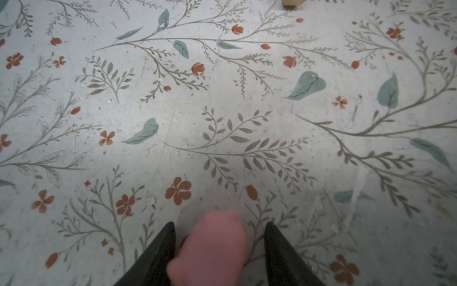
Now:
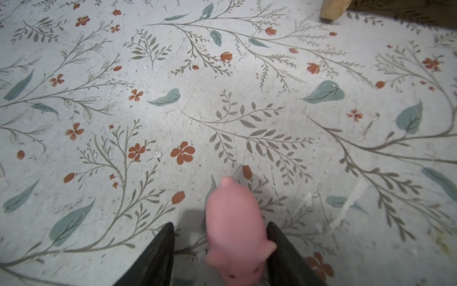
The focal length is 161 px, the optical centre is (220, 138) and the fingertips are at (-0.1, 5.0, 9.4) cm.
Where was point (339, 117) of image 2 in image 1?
[326, 107]
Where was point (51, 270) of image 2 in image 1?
out of view
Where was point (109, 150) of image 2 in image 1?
[92, 211]
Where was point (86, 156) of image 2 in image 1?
[67, 227]
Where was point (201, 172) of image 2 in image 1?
[204, 206]
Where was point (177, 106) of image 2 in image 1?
[158, 139]
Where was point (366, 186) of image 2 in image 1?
[367, 173]
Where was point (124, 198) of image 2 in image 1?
[126, 263]
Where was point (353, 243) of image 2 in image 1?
[369, 234]
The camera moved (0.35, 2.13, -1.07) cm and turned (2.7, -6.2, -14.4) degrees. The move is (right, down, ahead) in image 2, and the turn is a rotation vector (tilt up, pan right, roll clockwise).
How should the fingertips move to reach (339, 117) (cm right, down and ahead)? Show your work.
Same point in image 1: (326, 107)
Lens distortion: small
Corrected for the turn = (326, 107) rotated by (-2.7, 6.2, 14.4) degrees = (356, 144)
Disparity in y = 144 − 117 = 27 px
Pixels from centre = 144 − 138 = 6 px
Depth = (focal length × move down − pixels from centre × move ahead) ÷ disparity = (161 × 2.13 − 6 × (-1.07)) ÷ 27 = (342.93 − (-6.42)) ÷ 27 = 349.35 ÷ 27 = 12.9 cm
Right of the camera = (x − centre x) × depth ÷ focal length = (339 − 220) × 12.9 ÷ 161 = 9.5 cm
Down from the camera = (y − centre y) × depth ÷ focal length = (117 − 138) × 12.9 ÷ 161 = -1.7 cm
Offset = (right, down, depth) − fingertips = (9.5, -1.7, 12.9) − (-0.1, 5.0, 9.4) = (9.6, -6.7, 3.5) cm
Would closing now pinch that exact spot? no
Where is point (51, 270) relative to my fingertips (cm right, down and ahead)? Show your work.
Same point in image 1: out of view, so can't triangulate
Depth ≈ 9.7 cm
Right of the camera ≈ -10.2 cm
Down from the camera ≈ 7.5 cm
Offset = (right, down, depth) − fingertips = (-10.2, 7.5, 9.7) − (-0.1, 5.0, 9.4) = (-10.1, 2.5, 0.3) cm
Would closing now pinch that exact spot? no
